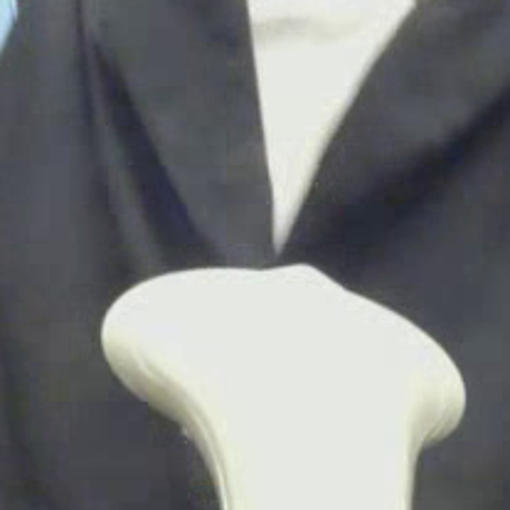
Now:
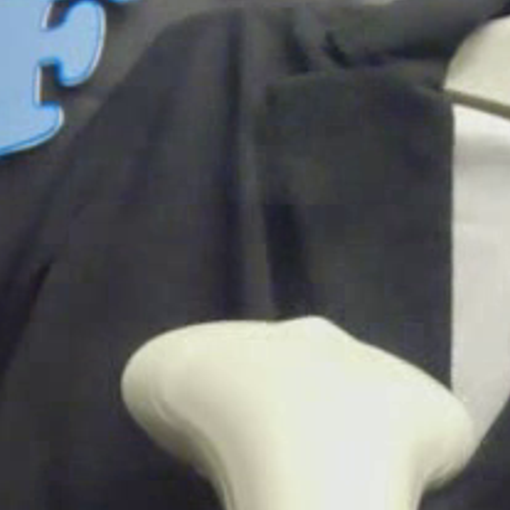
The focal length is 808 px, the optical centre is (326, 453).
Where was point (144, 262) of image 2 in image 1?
[34, 170]
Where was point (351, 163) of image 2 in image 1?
[174, 61]
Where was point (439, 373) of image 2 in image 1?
[260, 195]
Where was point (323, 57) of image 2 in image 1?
out of view
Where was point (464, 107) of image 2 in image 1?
out of view
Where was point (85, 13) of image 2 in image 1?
out of view
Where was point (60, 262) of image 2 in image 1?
out of view
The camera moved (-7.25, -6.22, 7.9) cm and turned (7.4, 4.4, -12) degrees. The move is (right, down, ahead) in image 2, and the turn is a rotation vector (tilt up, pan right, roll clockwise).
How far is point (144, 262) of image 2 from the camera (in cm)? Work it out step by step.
In image 1: (34, 170)
Lens distortion: too large to triangulate
Estimated depth ≈ 29.3 cm
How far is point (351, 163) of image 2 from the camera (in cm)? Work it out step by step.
In image 1: (174, 61)
Lens distortion: too large to triangulate
Estimated depth ≈ 29.8 cm
